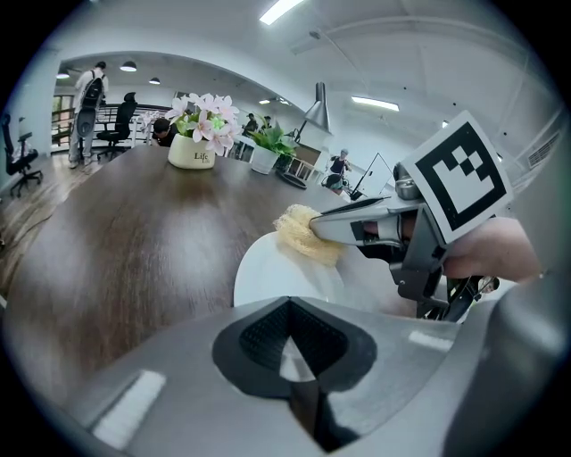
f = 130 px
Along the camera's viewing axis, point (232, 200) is 24.1 centimeters out.
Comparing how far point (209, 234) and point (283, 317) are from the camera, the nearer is point (283, 317).
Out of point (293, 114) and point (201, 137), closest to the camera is point (201, 137).
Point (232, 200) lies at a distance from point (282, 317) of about 21.8 centimeters.
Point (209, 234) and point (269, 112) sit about 485.5 centimeters from each other.
